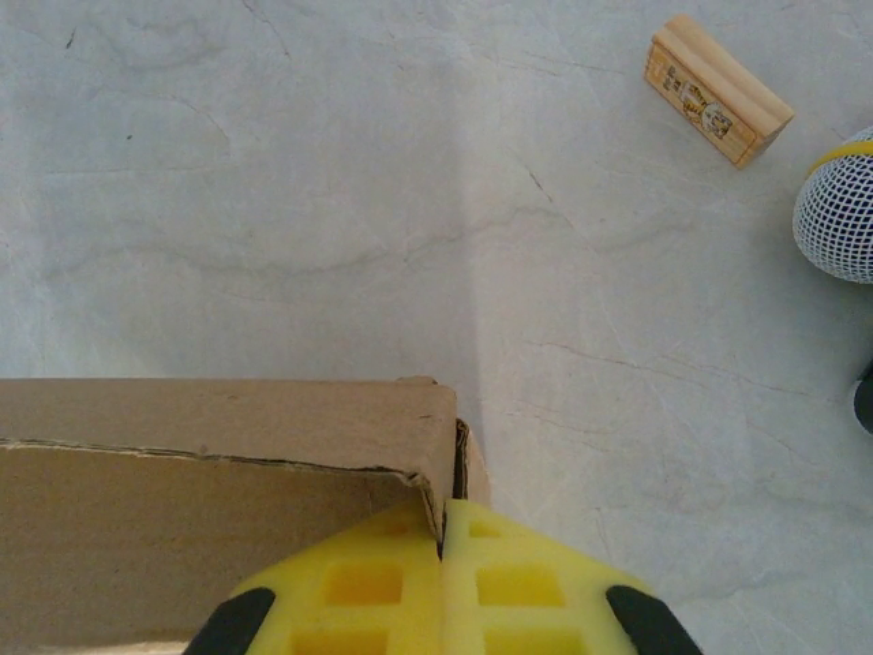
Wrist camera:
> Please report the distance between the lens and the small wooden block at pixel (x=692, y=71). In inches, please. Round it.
approximately 8 in
